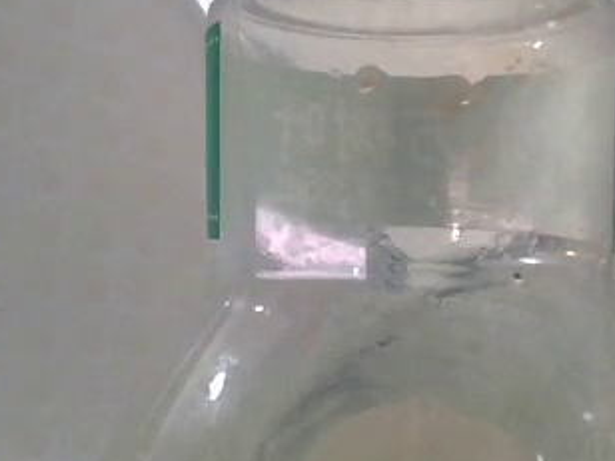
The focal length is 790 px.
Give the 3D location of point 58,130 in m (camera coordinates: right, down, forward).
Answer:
(-0.227, -0.092, 0.754)

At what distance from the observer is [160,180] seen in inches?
32.05

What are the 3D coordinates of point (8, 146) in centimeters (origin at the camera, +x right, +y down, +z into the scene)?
(-26.4, -7.5, 73.0)

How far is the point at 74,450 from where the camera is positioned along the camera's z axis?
0.782 meters

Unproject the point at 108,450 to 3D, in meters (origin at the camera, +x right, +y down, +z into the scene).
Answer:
(-0.194, 0.217, 0.796)

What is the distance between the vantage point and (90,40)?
764 millimetres

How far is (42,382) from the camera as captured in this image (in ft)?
2.500

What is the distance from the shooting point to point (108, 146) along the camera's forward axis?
2.564ft

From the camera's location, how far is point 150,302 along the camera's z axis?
2.676 ft

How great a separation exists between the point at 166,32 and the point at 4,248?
260 millimetres

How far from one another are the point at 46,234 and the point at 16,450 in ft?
0.660

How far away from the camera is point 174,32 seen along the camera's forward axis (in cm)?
80.9

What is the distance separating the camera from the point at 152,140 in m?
0.806

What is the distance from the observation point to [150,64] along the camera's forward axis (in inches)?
31.44
